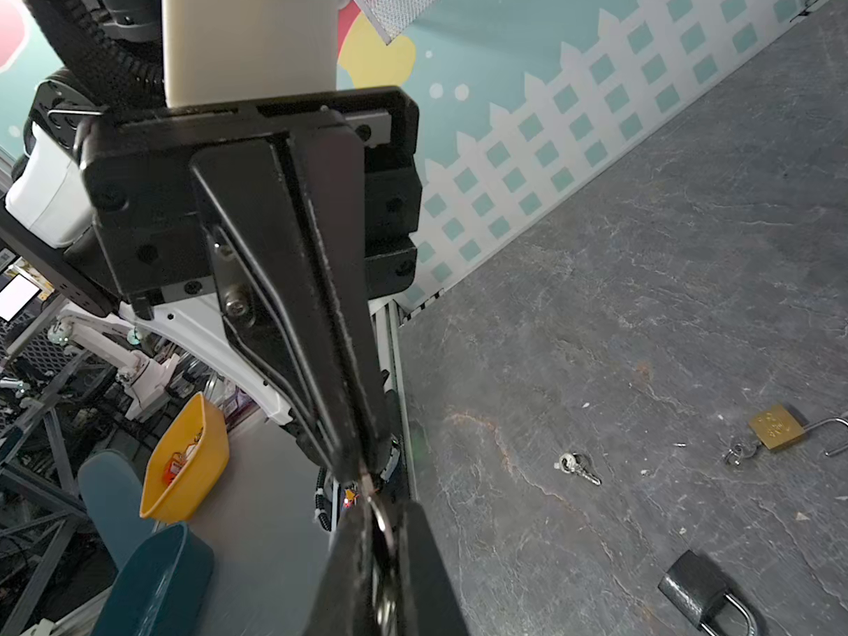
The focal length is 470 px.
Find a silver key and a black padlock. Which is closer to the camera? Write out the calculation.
Silver key: pixel (571, 464), depth ≈ 41.2 cm
Black padlock: pixel (697, 586), depth ≈ 29.1 cm
Compare the depths: 29.1 < 41.2
Answer: black padlock
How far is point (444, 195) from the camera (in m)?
0.749
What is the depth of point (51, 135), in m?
0.247
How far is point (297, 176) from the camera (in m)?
0.120
